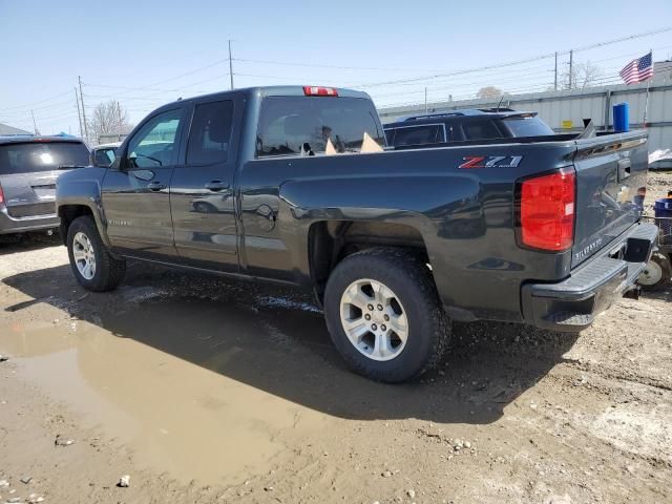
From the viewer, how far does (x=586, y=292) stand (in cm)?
288

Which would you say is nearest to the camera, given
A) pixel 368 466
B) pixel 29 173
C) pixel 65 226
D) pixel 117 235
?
pixel 368 466

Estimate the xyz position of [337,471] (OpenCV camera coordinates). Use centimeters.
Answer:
(1, 111, 277)

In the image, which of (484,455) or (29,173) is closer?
(484,455)

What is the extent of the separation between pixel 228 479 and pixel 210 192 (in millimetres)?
2419

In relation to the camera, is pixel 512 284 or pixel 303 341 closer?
pixel 512 284

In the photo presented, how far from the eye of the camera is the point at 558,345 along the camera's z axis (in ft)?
13.3

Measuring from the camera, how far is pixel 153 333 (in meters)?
4.97

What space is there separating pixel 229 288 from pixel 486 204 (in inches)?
153

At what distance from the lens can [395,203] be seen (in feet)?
10.8

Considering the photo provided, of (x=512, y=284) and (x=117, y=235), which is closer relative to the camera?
(x=512, y=284)

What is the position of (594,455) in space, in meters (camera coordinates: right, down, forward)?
(1.30, 1.02, 2.76)

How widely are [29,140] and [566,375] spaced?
9.08m

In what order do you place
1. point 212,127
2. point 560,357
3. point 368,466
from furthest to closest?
1. point 212,127
2. point 560,357
3. point 368,466

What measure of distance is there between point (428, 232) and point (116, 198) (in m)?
3.71

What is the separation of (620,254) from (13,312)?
5.93 metres

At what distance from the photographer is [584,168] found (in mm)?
2990

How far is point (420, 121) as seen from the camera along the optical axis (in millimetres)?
8742

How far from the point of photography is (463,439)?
2979 millimetres

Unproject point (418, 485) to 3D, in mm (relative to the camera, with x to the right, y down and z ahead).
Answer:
(393, 1113, 2611)

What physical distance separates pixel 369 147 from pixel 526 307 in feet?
8.38

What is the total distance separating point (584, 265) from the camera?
3.17 meters

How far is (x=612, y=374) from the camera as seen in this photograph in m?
3.58
